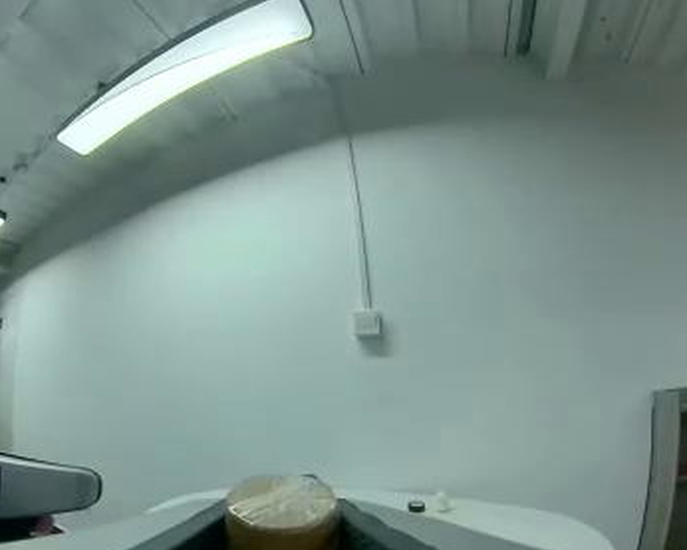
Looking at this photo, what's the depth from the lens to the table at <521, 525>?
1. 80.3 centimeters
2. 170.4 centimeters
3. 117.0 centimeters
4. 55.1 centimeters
4
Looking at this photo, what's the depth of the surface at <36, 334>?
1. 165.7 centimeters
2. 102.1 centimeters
1
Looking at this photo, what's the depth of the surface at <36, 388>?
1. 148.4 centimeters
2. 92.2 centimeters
1
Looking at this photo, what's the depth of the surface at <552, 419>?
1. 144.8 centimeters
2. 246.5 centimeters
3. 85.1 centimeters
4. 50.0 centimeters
3
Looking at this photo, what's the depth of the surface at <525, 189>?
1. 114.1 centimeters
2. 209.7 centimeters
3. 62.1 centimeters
1
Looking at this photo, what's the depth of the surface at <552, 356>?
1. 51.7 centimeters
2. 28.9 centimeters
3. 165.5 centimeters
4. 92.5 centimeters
4
